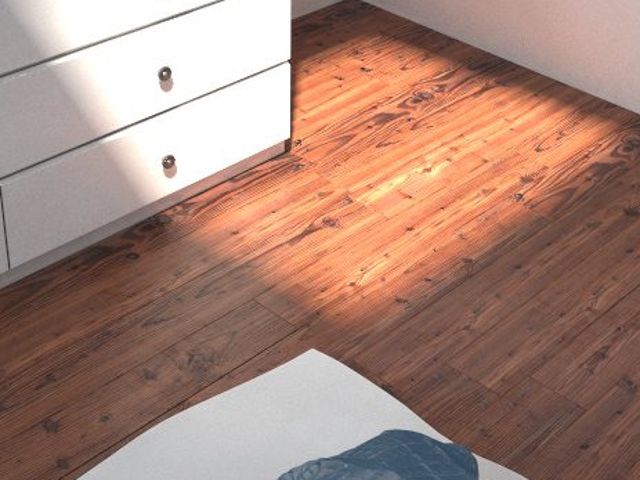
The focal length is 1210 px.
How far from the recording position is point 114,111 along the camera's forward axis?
2.49m

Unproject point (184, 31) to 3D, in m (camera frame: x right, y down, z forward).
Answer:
(-0.28, -0.44, 2.53)

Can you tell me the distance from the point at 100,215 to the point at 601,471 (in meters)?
1.14

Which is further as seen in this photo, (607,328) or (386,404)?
(607,328)

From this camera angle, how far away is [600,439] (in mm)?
2171

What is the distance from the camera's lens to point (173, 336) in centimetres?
241

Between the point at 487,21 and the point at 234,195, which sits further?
the point at 487,21

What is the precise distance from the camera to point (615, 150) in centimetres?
299

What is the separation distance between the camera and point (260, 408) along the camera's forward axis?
222cm

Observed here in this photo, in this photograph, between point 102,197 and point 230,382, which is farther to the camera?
point 102,197

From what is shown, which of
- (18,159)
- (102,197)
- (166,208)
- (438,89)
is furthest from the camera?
(438,89)

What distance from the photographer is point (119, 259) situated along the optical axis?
2.61m

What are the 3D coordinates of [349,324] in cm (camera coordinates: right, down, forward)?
(6, 16, 243)

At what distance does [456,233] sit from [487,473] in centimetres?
72

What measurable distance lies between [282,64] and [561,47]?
882mm

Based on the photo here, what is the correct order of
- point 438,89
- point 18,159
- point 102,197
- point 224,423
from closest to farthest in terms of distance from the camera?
point 224,423 < point 18,159 < point 102,197 < point 438,89

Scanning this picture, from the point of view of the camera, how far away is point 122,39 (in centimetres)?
242

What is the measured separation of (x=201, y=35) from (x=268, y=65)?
0.24 m

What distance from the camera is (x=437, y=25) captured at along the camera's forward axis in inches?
140

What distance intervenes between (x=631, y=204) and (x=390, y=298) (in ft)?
2.22

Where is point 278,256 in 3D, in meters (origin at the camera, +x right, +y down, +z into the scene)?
(-0.09, 0.03, 2.62)

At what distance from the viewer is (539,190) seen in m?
2.84

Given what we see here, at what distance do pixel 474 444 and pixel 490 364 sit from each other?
21 cm
